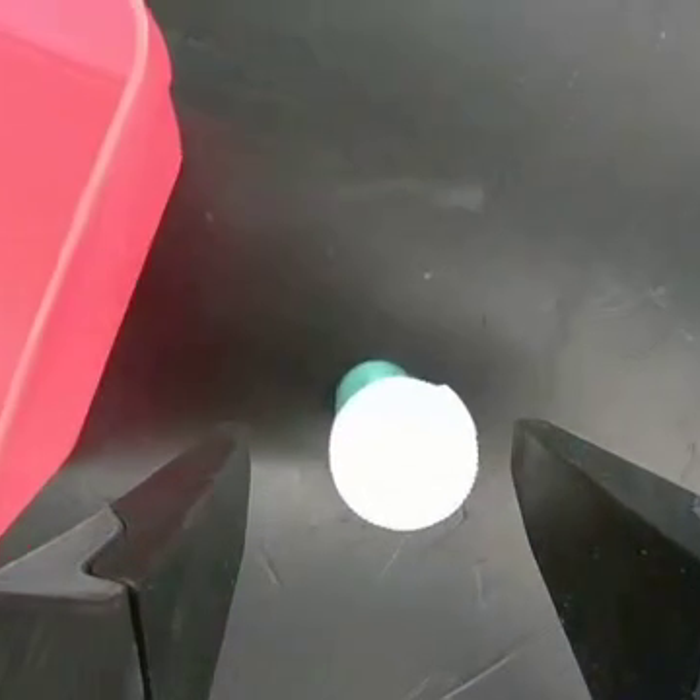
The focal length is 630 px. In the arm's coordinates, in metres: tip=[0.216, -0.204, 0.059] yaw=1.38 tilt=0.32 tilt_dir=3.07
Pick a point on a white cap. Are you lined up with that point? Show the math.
White cap: at (401, 452)
Spot straight below the gripper: (395, 446)
Error right in the picture ~ 0.001 m
Error up in the picture ~ -0.001 m
Picture right, in the arm's axes = (cos(yaw), sin(yaw)) = (cos(1.38), sin(1.38)) = (0.190, 0.982)
Picture up, in the arm's axes = (-sin(yaw), cos(yaw)) = (-0.982, 0.190)
Move = error right * picture right + error up * picture up = 0.001 * (0.190, 0.982) + (-0.001) * (-0.982, 0.190) = (0.001, 0.001) m
Goal = tip + move = (0.216, -0.204) + (0.001, 0.001) = (0.217, -0.203) m
Distance to move = sqrt(0.001**2 + 0.001**2) = 0.001 m
Lined up (within 0.02 m)? 0.001 < 0.02, so yes
